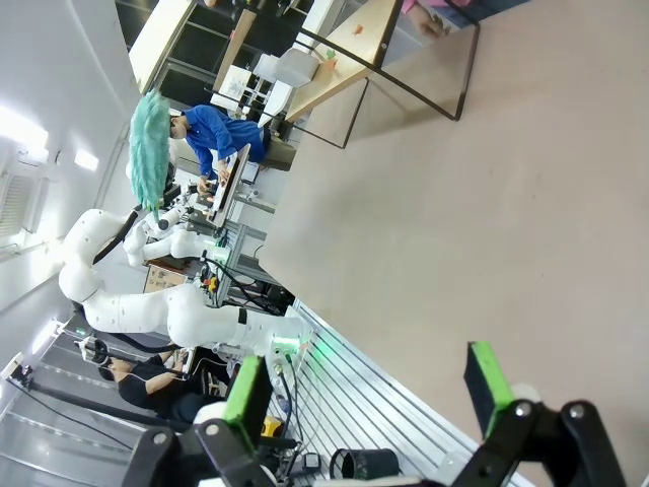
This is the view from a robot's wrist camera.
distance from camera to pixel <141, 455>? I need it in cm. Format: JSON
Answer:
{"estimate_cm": 7.7}
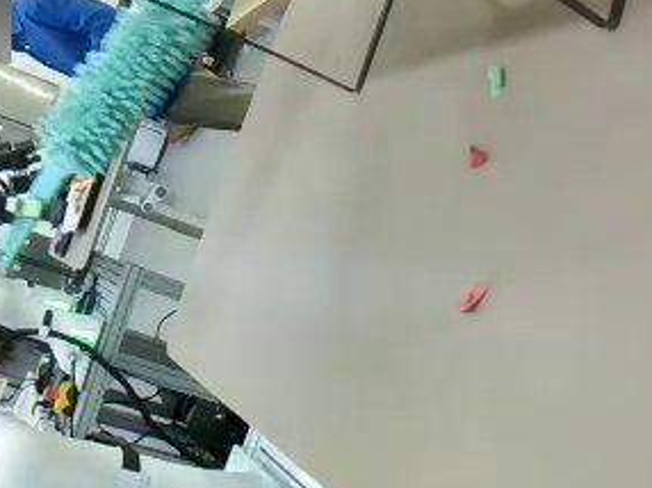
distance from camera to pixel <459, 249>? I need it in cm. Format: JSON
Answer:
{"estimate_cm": 59.9}
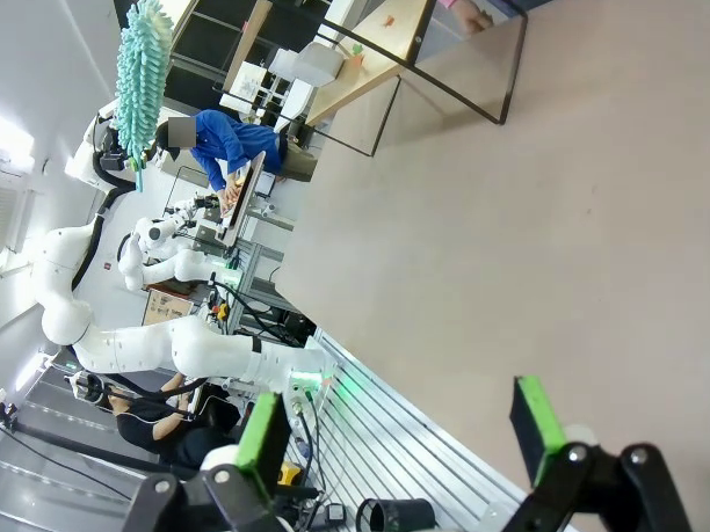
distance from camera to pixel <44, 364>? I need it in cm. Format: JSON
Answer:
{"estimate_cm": 435.3}
